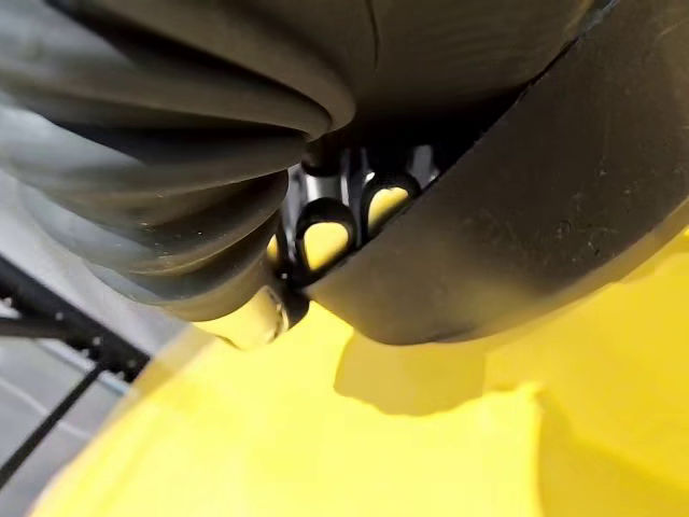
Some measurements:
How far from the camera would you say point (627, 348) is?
8.8 centimetres

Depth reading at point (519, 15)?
5.0 centimetres

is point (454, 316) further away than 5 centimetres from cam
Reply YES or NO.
YES

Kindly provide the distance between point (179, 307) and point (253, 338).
2.7 centimetres

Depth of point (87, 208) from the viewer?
5.1 centimetres

